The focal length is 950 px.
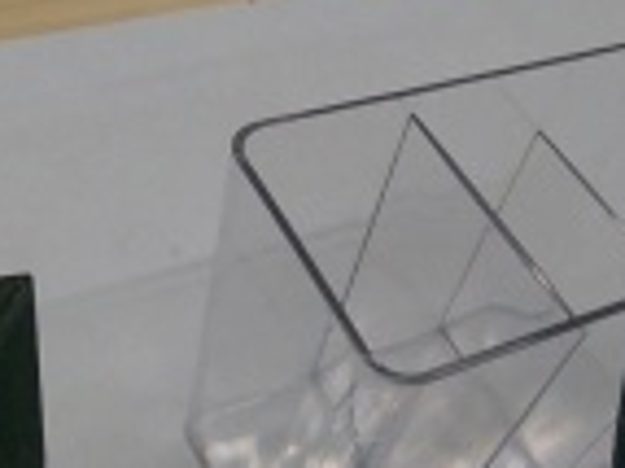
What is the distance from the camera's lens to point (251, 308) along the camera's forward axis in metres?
0.189

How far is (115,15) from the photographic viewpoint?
0.390 metres

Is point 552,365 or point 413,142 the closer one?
point 552,365

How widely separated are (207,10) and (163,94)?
5.1cm

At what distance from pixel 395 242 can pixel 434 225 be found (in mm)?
10

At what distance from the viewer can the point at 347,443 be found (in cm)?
17.0

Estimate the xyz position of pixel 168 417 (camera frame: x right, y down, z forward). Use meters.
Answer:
(-0.039, 0.050, 0.251)

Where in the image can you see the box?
(504, 321)

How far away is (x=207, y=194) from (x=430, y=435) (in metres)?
0.153

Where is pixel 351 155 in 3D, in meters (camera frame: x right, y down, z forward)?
(0.008, -0.016, 0.200)

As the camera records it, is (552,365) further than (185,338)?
No

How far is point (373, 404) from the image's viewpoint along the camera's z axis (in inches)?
6.10

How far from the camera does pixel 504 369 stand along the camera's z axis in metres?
0.163

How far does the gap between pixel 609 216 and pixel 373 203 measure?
67 millimetres

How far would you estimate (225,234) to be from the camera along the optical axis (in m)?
0.191

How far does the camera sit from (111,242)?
11.30 inches

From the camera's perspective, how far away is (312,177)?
19.9 cm

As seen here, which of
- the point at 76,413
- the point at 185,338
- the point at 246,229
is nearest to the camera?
the point at 246,229
